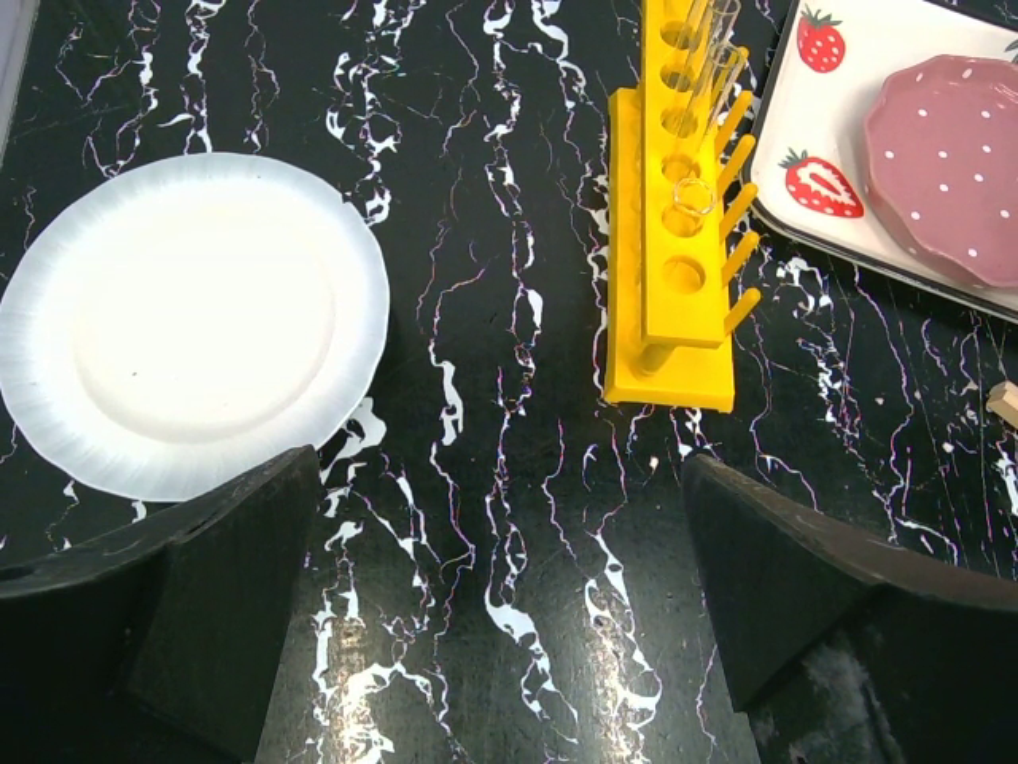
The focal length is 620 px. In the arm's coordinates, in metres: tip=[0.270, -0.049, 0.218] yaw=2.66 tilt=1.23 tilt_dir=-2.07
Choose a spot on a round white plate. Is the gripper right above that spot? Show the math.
Round white plate: pixel (193, 319)
Spot straight below the gripper: (482, 554)
Offset right in the image ≈ -0.175 m
Offset up in the image ≈ 0.130 m
Image right, in the arm's axes = (cos(yaw), sin(yaw)) = (cos(2.66), sin(2.66)) = (-0.886, 0.463)
Image up, in the arm's axes = (-sin(yaw), cos(yaw)) = (-0.463, -0.886)
Move = offset right × image right + offset up × image up = -0.175 × (-0.886, 0.463) + 0.130 × (-0.463, -0.886) = (0.095, -0.196) m
New position = tip + move = (0.270, -0.049) + (0.095, -0.196) = (0.365, -0.245) m
Distance to move = √(0.095² + (-0.196)²) = 0.218 m
Lined up (within 0.02 m)? 0.218 ≥ 0.02, so no
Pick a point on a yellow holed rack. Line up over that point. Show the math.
Yellow holed rack: pixel (673, 322)
Spot straight below the gripper: (482, 554)
Offset right in the image ≈ 0.087 m
Offset up in the image ≈ 0.101 m
Image right, in the arm's axes = (cos(yaw), sin(yaw)) = (cos(2.66), sin(2.66)) = (-0.886, 0.463)
Image up, in the arm's axes = (-sin(yaw), cos(yaw)) = (-0.463, -0.886)
Move = offset right × image right + offset up × image up = 0.087 × (-0.886, 0.463) + 0.101 × (-0.463, -0.886) = (-0.124, -0.049) m
New position = tip + move = (0.270, -0.049) + (-0.124, -0.049) = (0.146, -0.098) m
Distance to move = √((-0.124)² + (-0.049)²) = 0.133 m
Lined up to begin with (within 0.02 m)? 0.133 ≥ 0.02, so no
